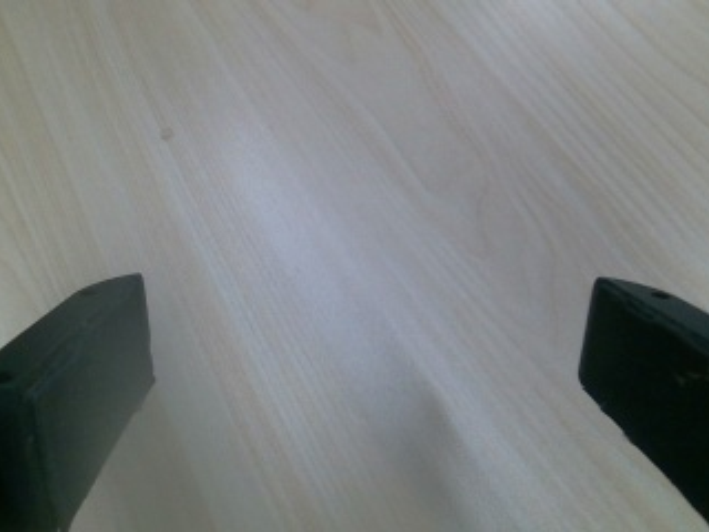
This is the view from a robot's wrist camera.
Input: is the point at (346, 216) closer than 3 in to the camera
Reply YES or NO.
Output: NO
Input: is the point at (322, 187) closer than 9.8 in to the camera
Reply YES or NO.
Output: YES
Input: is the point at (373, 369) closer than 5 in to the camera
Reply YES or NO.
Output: NO
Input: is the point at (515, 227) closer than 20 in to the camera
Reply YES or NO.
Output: YES
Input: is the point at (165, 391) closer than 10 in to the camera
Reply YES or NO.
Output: YES
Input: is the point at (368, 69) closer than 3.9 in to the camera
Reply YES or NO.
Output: NO
